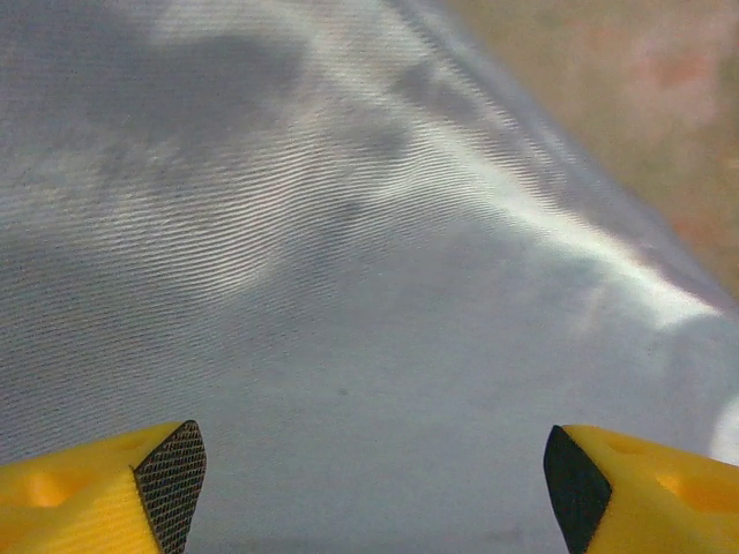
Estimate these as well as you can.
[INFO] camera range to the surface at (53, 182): 10.2 cm
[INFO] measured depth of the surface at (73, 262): 10.7 cm
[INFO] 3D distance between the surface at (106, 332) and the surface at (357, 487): 10.6 cm
